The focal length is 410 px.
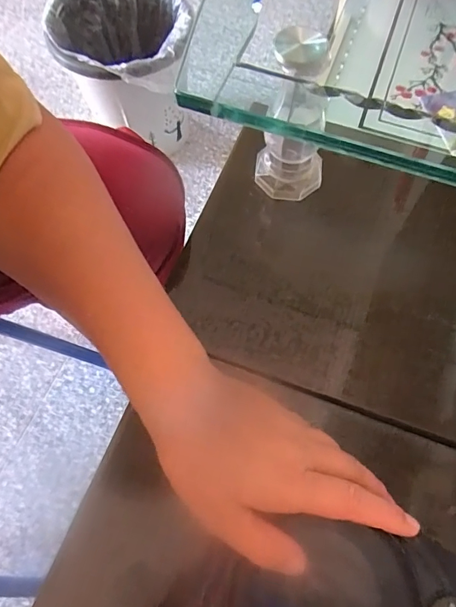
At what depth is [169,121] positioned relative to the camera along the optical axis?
0.89 meters

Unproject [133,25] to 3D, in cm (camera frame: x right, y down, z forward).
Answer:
(-19.4, -57.6, 85.7)

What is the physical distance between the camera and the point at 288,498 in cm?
24.4

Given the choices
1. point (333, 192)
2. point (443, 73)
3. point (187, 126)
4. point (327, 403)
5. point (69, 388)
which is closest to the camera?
point (327, 403)

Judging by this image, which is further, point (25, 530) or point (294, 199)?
point (25, 530)

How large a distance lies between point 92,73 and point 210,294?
1.766 ft

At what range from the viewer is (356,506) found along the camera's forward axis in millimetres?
250

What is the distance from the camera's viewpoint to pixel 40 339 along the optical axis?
0.67m

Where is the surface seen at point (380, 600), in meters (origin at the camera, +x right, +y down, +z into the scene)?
(0.092, 0.179, 0.249)

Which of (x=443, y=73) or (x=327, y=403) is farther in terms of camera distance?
(x=443, y=73)

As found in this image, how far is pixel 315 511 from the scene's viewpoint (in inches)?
9.78

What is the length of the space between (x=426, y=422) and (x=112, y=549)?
364 mm

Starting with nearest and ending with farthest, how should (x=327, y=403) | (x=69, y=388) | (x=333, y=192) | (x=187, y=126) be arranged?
(x=327, y=403) → (x=333, y=192) → (x=69, y=388) → (x=187, y=126)

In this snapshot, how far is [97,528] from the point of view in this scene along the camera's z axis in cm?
48.9

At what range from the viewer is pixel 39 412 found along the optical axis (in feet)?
2.53

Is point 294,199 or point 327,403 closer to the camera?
point 327,403

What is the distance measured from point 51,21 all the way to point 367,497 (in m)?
0.89

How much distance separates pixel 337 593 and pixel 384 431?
0.476 feet

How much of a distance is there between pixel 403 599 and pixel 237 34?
49.84 inches

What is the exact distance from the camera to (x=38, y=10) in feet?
4.06

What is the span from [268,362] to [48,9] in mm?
763

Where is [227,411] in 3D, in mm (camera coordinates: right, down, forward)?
(0, 66, 254)

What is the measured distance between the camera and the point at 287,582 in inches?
10.44
